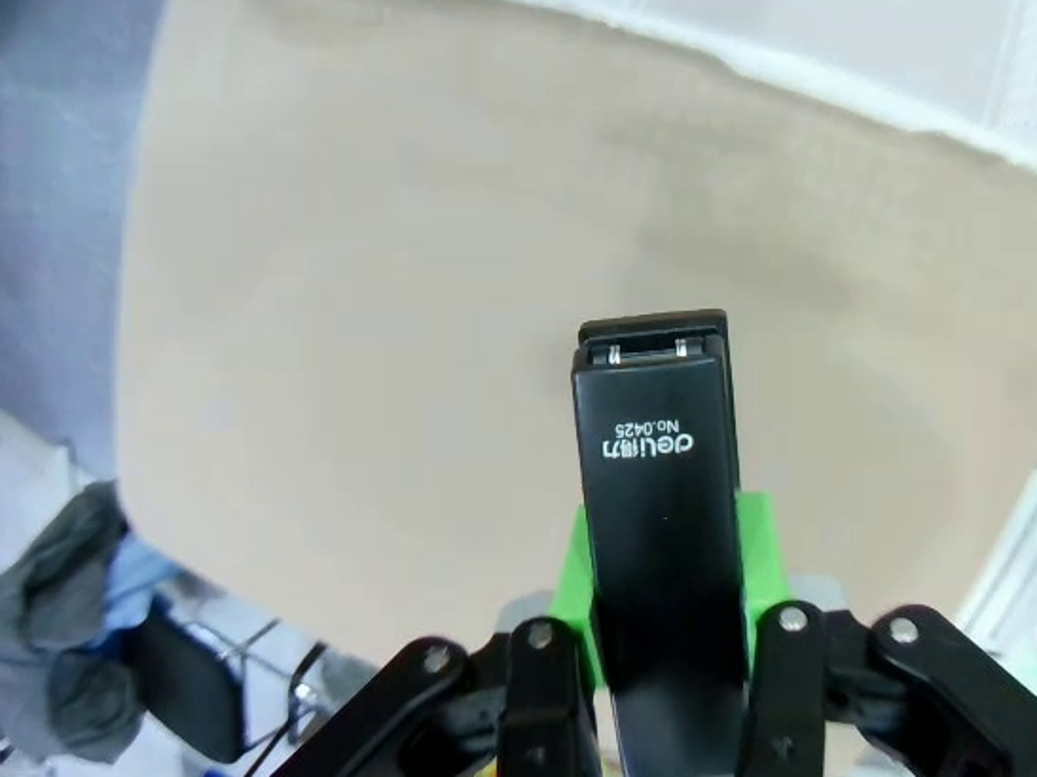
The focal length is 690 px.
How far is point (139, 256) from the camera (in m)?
0.395
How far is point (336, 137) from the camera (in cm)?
35.2
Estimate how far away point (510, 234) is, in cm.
35.1
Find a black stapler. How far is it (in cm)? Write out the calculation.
Location: (654, 550)
Endpoints: (589, 554), (741, 541)
Span in pixels = √((741 − 589)² + (554 − 541)²) = 153 px
True span ≈ 2.7 cm
Depth = focal length × true span / span in pixels = 690 × 2.7 / 153 = 12.2 cm
